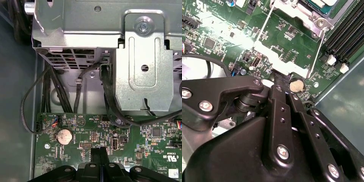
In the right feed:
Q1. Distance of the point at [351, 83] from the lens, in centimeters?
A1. Roughly 18 cm.

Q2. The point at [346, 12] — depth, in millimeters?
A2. Looks like 159 mm.

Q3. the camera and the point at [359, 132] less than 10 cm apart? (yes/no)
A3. No

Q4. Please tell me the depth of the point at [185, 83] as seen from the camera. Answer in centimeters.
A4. Roughly 8 cm.

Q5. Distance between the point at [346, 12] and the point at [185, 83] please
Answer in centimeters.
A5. Somewhere around 17 cm.

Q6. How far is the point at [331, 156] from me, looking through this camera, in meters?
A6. About 0.08 m from the camera.

